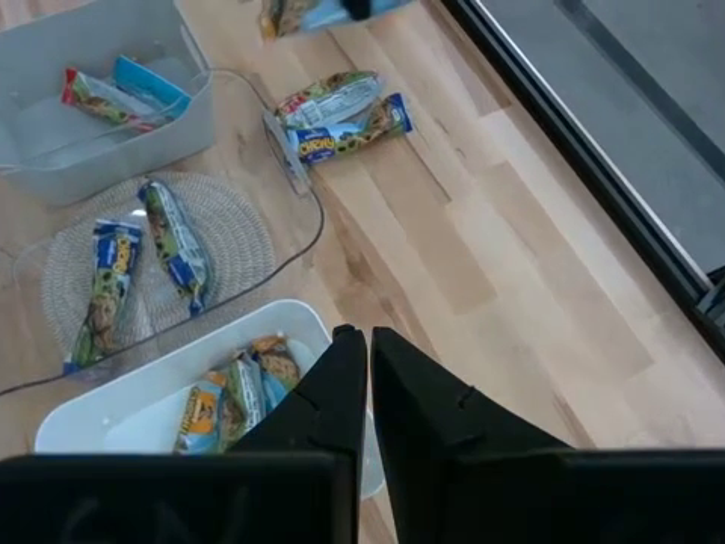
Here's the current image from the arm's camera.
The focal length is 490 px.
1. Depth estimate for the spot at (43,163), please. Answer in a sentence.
The spot at (43,163) is at a depth of 437 mm.
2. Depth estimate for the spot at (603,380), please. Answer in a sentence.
The spot at (603,380) is at a depth of 419 mm.
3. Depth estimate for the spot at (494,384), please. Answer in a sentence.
The spot at (494,384) is at a depth of 411 mm.
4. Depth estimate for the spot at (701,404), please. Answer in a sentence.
The spot at (701,404) is at a depth of 419 mm.
